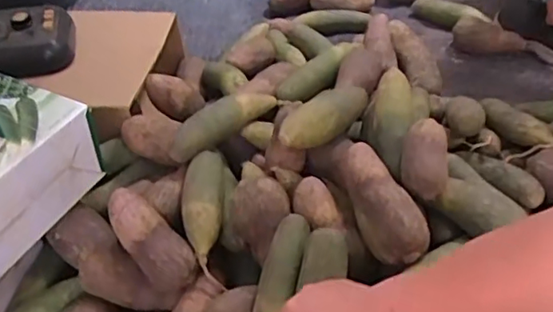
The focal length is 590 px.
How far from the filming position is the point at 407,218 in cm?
70.6

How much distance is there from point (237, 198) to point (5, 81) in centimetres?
40.4

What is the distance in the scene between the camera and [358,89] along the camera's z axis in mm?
915

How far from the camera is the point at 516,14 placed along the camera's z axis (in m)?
1.43

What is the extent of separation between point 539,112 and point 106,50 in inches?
33.48

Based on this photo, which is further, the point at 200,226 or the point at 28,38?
the point at 28,38

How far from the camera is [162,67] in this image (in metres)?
1.28

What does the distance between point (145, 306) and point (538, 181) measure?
0.57m

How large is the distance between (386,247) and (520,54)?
0.77 meters

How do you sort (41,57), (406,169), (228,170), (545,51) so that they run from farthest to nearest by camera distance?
(545,51), (41,57), (228,170), (406,169)

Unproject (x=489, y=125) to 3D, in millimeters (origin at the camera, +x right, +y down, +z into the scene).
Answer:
(342, -49, 943)

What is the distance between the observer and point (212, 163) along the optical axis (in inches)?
34.55

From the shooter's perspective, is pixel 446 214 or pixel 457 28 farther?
pixel 457 28

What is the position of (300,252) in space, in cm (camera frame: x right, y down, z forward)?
(2.9, 11.7, 71.6)

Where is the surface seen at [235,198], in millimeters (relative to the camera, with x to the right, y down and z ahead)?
(-53, 54, 762)

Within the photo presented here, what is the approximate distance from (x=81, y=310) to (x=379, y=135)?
475 millimetres

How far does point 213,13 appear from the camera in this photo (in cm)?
161.9

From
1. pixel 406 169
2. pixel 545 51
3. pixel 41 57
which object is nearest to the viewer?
pixel 406 169

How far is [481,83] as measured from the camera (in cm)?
125.6

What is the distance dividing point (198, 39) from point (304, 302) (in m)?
1.14

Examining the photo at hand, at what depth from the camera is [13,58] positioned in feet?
3.54

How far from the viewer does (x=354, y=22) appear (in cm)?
141.3
